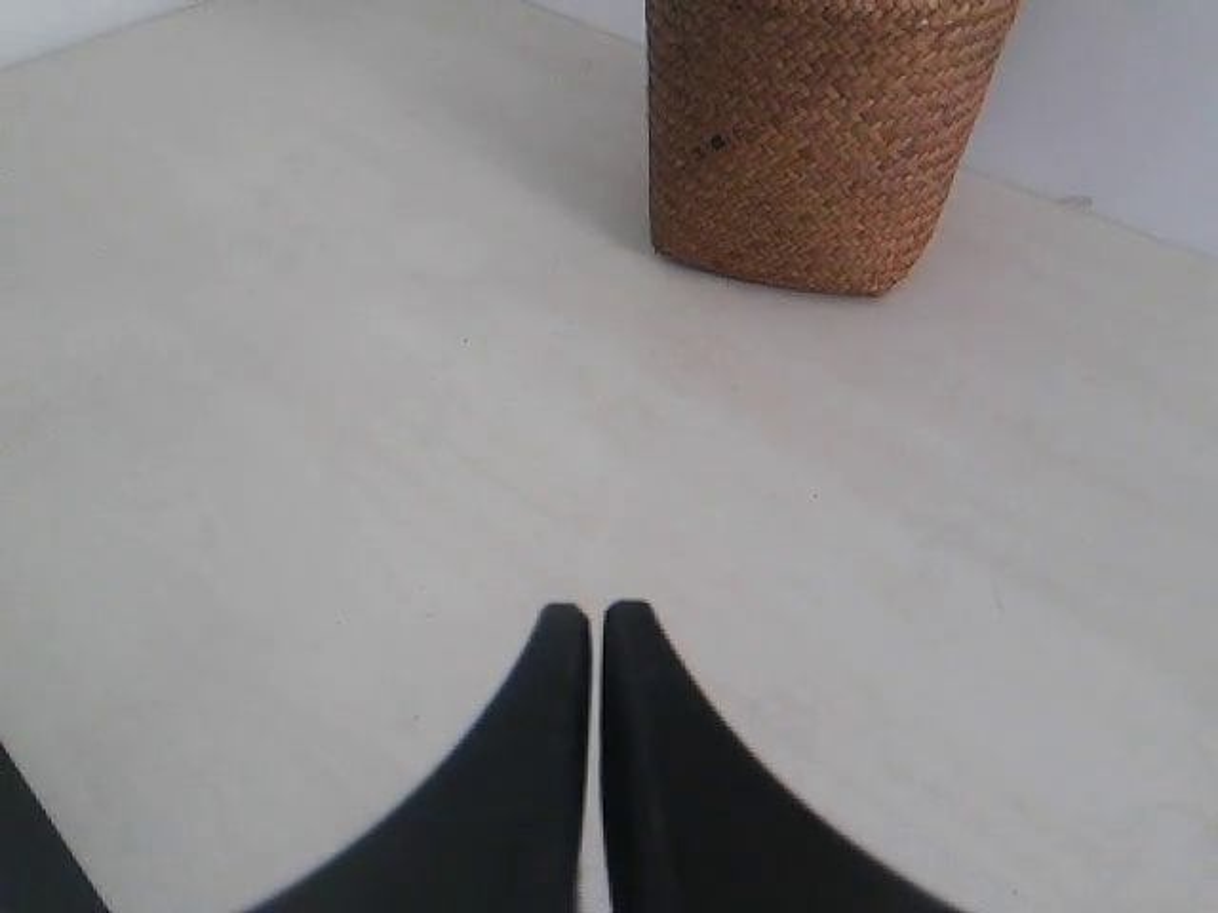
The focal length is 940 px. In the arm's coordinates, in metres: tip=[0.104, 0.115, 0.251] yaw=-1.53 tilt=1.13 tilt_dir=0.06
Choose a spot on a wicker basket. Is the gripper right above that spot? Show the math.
Wicker basket: at (819, 132)
Spot straight below the gripper: below the image
Offset right in the image ≈ 0.112 m
Offset up in the image ≈ 0.389 m
Image right, in the arm's axes = (cos(yaw), sin(yaw)) = (cos(-1.53), sin(-1.53)) = (0.041, -0.999)
Image up, in the arm's axes = (-sin(yaw), cos(yaw)) = (0.999, 0.041)
Move = offset right × image right + offset up × image up = 0.112 × (0.041, -0.999) + 0.389 × (0.999, 0.041) = (0.393, -0.096) m
New position = tip + move = (0.104, 0.115) + (0.393, -0.096) = (0.497, 0.019) m
Length of the move = √(0.393² + (-0.096)²) = 0.405 m
Lined up (within 0.02 m)? 0.405 ≥ 0.02, so no
